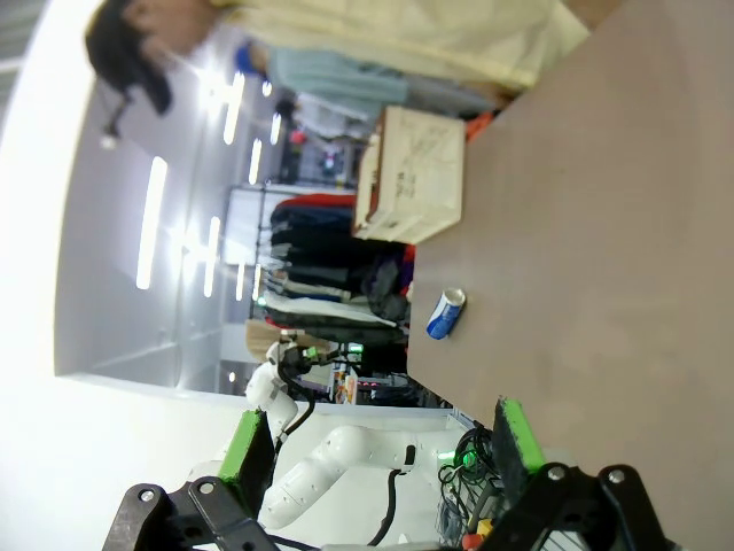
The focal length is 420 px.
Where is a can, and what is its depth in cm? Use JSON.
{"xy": [450, 307], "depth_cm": 86.1}
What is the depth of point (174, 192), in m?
3.200
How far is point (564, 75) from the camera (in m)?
0.523
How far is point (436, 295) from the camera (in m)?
1.042
